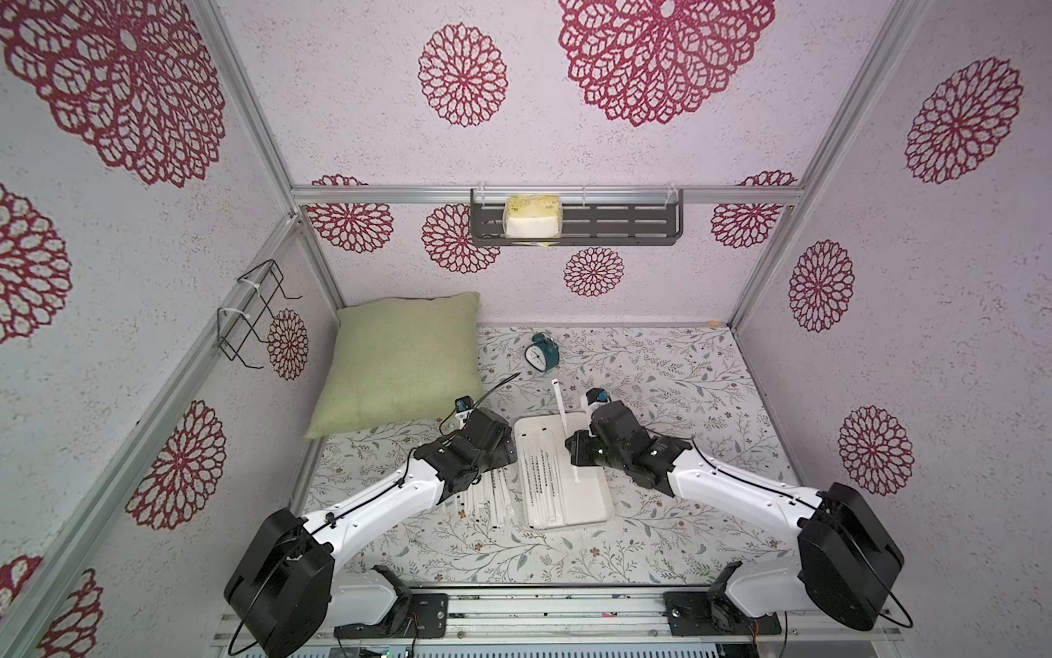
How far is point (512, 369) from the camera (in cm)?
113.7
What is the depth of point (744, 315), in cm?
122.5
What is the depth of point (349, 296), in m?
1.19
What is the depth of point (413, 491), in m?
0.54
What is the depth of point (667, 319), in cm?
128.1
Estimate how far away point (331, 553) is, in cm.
43.3
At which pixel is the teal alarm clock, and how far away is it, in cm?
(543, 353), 108.2 cm
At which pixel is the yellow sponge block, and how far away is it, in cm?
(537, 219), 92.4 cm
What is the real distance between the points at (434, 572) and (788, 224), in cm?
113.4
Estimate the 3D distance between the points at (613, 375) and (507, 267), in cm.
42.0
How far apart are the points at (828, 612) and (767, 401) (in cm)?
76.4
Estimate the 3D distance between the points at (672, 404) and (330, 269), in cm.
98.4
